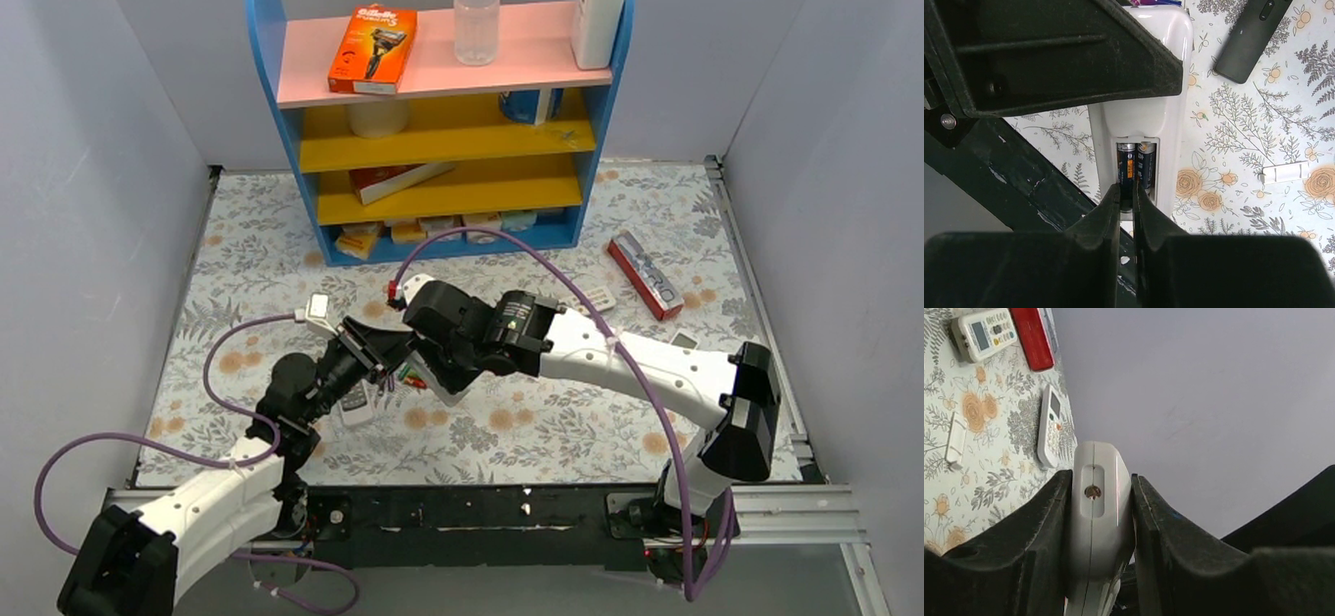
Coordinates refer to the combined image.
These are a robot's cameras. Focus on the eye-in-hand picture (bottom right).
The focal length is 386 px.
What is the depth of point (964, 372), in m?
0.415
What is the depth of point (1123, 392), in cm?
80.7
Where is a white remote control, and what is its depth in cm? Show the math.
Location: (1097, 535)
Edges: (1066, 551), (1131, 556)
Span in the image = √((1131 − 1066)² + (556 − 551)²) = 65 px
Actual span ≈ 1.9 cm
Depth = focal length × actual span ÷ span in the image = 386 × 1.9 ÷ 65 = 11.3 cm
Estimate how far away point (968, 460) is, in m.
0.391
